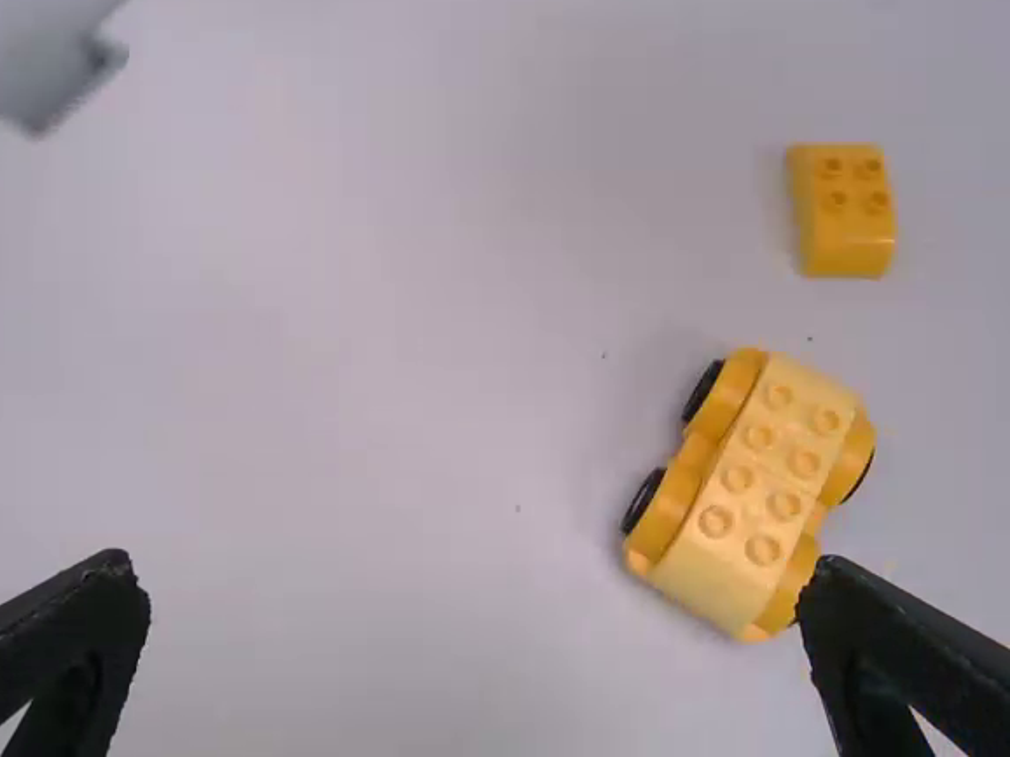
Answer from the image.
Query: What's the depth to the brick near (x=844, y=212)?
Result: Roughly 275mm
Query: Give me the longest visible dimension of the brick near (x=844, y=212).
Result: Roughly 58mm
